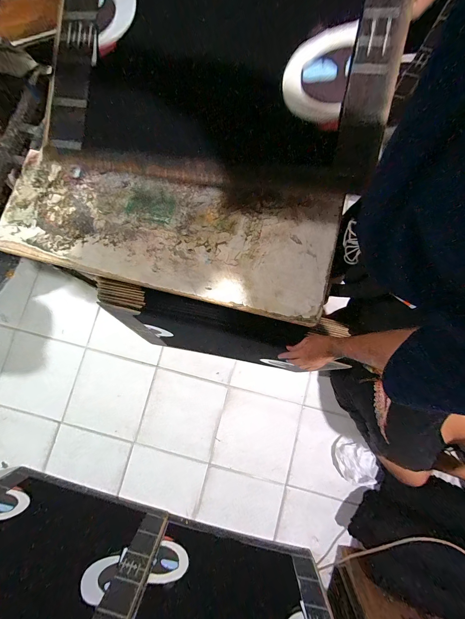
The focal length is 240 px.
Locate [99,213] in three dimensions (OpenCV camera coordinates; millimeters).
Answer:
(-326, -233, 598)

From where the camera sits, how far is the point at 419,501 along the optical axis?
1094mm

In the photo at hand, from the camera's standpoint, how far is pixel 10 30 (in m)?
0.912

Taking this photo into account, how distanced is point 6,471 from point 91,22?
1.803 m

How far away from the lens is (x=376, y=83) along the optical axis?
1.706ft

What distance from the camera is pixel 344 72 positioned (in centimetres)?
53.3

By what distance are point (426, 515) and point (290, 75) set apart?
1.704m

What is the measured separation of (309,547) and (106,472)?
1075mm

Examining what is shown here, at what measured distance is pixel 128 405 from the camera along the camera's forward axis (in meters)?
1.253

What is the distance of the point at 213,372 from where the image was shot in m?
1.264

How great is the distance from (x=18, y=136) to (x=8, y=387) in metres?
1.205

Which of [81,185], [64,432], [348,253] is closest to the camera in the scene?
[348,253]

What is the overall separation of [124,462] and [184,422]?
35.5 cm

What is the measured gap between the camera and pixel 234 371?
50.35 inches

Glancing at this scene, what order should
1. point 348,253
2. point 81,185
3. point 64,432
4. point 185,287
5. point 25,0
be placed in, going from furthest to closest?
point 64,432, point 25,0, point 81,185, point 185,287, point 348,253

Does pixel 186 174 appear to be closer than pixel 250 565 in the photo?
Yes

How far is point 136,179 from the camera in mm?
614

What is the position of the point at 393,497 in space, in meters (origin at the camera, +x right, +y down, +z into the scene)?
(0.790, 0.928, 1.126)

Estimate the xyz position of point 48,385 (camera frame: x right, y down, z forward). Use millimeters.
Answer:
(-986, 411, 1257)

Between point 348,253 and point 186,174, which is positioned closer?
point 348,253

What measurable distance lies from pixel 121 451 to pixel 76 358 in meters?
0.549

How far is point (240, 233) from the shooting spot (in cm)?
59.0

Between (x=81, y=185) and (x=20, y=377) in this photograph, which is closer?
(x=81, y=185)
